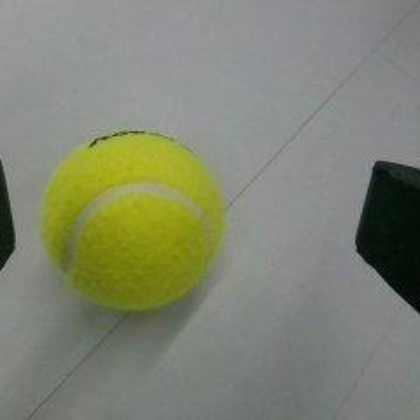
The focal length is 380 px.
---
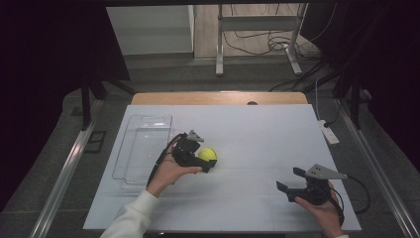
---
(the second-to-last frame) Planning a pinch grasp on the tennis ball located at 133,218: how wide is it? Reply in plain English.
Just about 2.4 inches.
